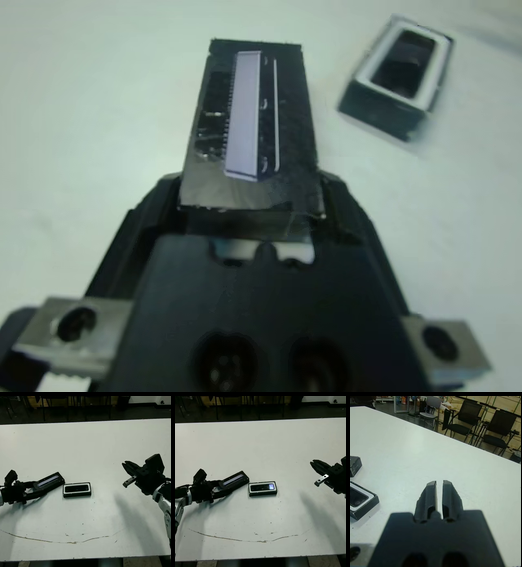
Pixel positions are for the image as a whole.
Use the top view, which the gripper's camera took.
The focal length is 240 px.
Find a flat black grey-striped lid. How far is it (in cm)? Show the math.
Position in the image: (252, 121)
Edges: (193, 123), (314, 131)
Span in the image = √((314 − 193)² + (131 − 123)²) = 121 px
Physical span ≈ 5.2 cm
Depth = focal length × physical span ÷ span in the image = 240 × 5.2 ÷ 121 = 10.3 cm
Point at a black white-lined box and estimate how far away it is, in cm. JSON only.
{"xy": [397, 75], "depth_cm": 15.0}
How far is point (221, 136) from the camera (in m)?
0.101
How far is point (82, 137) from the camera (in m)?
0.138
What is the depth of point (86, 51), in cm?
17.5
